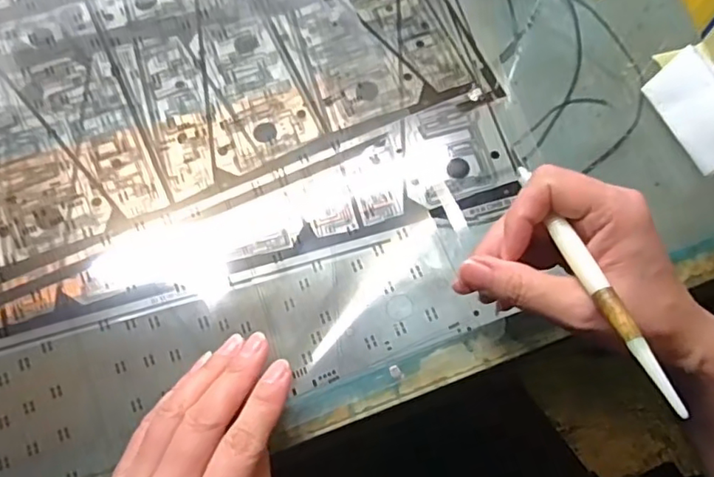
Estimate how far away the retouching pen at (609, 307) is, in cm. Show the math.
Edges: (551, 219), (688, 419)
Real size across the view ~ 10.8 cm
Size in the image = sqrt((688 - 551)**2 + (419 - 219)**2) = 242 px
Focal length ~ 590 px
Depth = focal length * real size / size in the image = 590 * 10.8 / 242 = 26.3 cm
